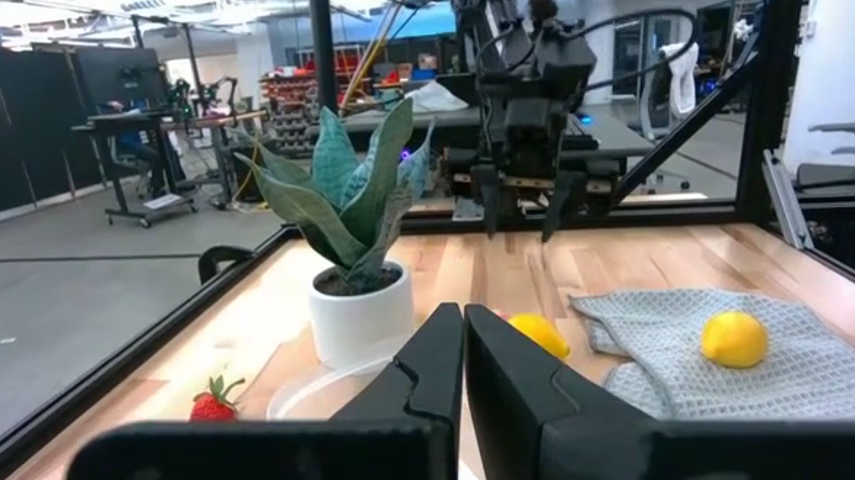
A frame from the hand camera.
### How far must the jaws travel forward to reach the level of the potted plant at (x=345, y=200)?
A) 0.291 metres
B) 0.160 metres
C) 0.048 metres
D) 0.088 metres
A) 0.291 metres

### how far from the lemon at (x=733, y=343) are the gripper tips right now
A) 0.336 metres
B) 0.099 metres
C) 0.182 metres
A) 0.336 metres

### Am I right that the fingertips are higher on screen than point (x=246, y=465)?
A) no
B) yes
B) yes

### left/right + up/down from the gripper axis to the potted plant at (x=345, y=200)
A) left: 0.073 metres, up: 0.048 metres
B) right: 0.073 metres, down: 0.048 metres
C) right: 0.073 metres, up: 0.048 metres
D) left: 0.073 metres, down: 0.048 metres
D) left: 0.073 metres, down: 0.048 metres

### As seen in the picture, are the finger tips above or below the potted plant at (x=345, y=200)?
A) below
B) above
A) below

